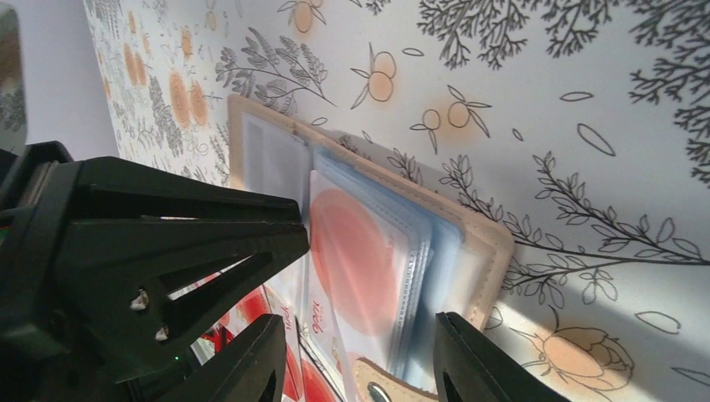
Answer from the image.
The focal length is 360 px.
Compute the up-down displacement of the card holder @ x=277, y=144 from the gripper's pointing axis in the end effector's frame.
A) down: 2.7cm B) up: 2.7cm
B)
Is the card holder @ x=277, y=144 beyond where the jaws end up after a 12cm advance along their pointing direction?
A) No B) Yes
A)
side-to-side offset of the card holder @ x=277, y=144 from fingertips
A) right: 4.0cm B) left: 4.0cm
B)
